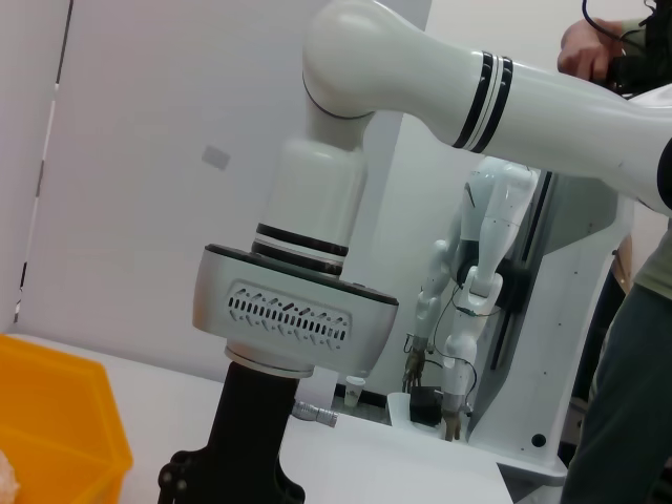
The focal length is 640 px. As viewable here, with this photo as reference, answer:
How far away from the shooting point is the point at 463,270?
208.2 centimetres

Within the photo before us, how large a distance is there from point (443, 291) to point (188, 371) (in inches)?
69.18

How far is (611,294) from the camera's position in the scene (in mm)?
2256

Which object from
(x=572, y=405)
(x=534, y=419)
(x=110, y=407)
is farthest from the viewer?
(x=572, y=405)

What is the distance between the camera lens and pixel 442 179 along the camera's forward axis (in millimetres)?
2570

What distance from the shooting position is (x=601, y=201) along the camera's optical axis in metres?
1.902

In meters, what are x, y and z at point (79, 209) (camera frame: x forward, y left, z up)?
(0.769, 0.298, 0.054)

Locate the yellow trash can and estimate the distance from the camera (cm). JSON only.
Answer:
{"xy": [53, 421], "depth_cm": 43.2}

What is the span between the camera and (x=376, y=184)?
755mm

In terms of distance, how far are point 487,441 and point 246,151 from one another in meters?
1.521

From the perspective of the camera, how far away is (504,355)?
1.976 m

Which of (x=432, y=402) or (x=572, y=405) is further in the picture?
(x=572, y=405)

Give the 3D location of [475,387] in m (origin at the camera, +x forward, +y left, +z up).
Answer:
(2.025, -0.461, -0.420)

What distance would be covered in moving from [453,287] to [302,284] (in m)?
2.106

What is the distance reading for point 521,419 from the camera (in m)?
1.964

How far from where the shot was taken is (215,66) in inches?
29.30

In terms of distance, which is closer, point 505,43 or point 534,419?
point 534,419

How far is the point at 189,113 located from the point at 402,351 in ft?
6.865
